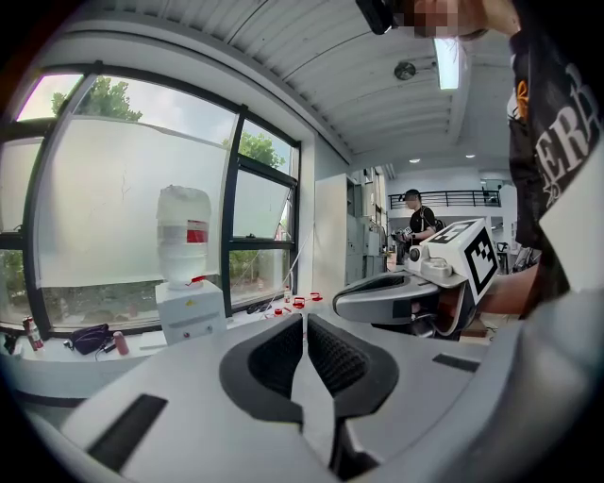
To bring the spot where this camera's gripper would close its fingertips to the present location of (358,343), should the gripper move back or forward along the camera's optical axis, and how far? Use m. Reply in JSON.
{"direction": "back", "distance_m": 0.050}

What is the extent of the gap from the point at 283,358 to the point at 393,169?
8643mm

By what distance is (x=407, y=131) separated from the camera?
5.566ft

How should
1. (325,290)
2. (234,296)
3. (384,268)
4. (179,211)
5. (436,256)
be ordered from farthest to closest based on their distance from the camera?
(384,268) > (325,290) > (234,296) > (179,211) > (436,256)

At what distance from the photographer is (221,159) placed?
3.847ft

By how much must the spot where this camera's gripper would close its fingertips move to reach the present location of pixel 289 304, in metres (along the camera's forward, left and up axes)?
(1.274, 0.166, -0.573)

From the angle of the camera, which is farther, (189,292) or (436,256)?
(189,292)

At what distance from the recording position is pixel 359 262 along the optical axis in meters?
1.76

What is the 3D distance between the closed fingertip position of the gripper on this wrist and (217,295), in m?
0.69

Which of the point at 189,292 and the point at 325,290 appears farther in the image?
the point at 325,290

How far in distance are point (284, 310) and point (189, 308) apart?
83.7cm

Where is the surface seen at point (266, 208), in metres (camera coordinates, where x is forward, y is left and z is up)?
(1.628, 0.451, 0.417)

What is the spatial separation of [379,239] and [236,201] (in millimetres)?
2428

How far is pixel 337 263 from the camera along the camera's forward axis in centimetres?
153.4

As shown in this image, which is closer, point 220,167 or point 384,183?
point 220,167

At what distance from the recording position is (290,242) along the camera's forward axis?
1870 mm

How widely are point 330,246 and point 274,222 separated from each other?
29.65 inches

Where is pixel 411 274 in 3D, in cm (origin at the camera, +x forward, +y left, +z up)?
(15.6, -13.8, -4.0)

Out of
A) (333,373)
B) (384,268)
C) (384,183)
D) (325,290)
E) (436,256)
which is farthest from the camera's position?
(384,183)

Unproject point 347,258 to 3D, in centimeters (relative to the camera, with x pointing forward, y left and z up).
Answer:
(150.2, -46.6, -17.3)

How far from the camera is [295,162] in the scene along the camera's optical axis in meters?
1.93

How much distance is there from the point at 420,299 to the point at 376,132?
2858 millimetres

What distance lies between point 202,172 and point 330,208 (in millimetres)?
1366

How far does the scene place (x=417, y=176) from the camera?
5.70 metres

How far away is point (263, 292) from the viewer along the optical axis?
1.70m

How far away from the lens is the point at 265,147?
1.60 metres

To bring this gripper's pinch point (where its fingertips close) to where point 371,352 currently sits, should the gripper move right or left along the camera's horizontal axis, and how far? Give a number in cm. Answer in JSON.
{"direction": "right", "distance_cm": 2.1}
